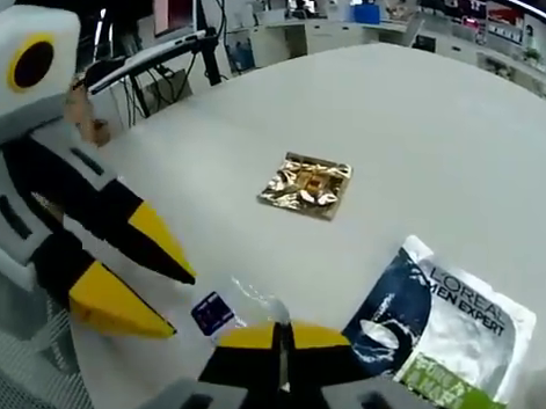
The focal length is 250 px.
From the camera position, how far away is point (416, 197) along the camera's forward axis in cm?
17.0

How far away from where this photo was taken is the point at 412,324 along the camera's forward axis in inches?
4.02

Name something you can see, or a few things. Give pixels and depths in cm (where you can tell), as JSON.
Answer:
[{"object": "gold sachet", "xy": [307, 184], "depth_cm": 20.1}, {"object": "clear sachet", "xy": [215, 312]}, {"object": "table", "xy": [472, 134], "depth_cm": 22.5}]

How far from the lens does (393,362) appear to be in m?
0.091

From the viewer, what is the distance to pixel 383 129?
0.250 meters

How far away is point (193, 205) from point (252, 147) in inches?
3.71

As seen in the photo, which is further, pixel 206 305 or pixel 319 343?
pixel 206 305

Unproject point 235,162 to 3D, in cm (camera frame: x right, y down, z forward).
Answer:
(-3.8, -4.2, 24.4)

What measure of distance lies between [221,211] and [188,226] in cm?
3.1

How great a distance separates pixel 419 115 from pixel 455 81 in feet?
0.978

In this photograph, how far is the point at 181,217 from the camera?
200 mm

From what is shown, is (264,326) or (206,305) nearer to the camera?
(264,326)

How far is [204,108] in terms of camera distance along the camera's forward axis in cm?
39.3

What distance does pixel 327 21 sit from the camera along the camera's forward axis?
2.095m

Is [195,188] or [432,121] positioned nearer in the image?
[195,188]

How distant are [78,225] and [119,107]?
129.1 cm

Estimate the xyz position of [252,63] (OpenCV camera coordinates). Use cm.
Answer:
(-35.4, -226.1, 342.1)

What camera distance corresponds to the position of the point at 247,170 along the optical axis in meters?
0.230
